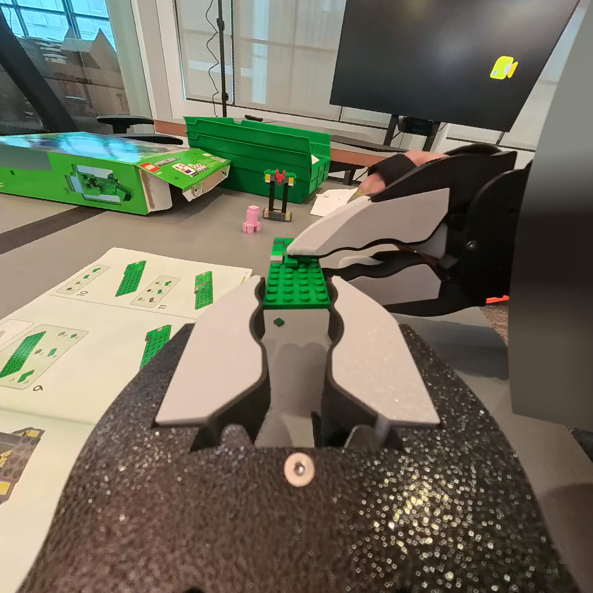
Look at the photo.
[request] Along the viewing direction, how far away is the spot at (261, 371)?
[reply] approximately 75 millimeters
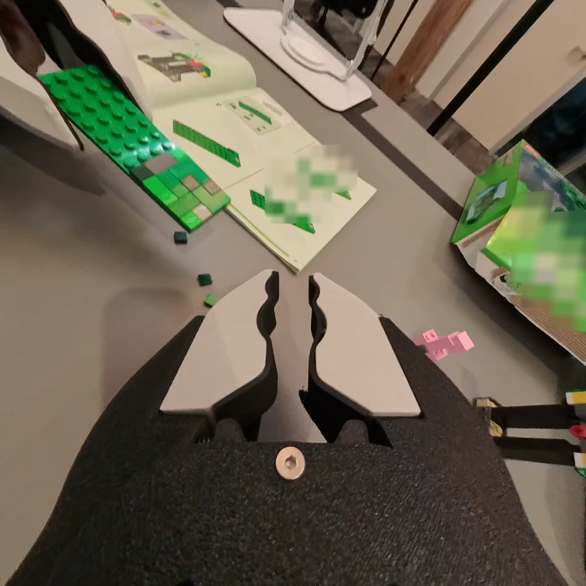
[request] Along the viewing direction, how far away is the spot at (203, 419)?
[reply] approximately 61 millimeters
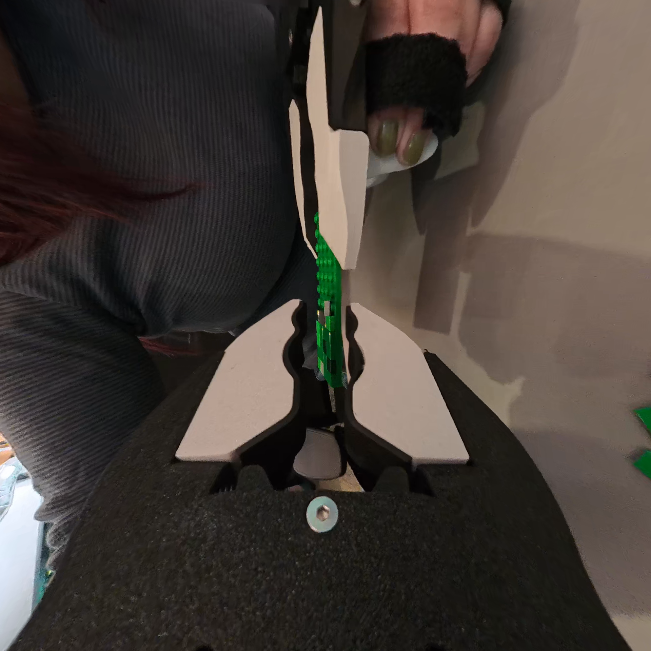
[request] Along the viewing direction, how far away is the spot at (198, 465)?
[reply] approximately 61 millimeters
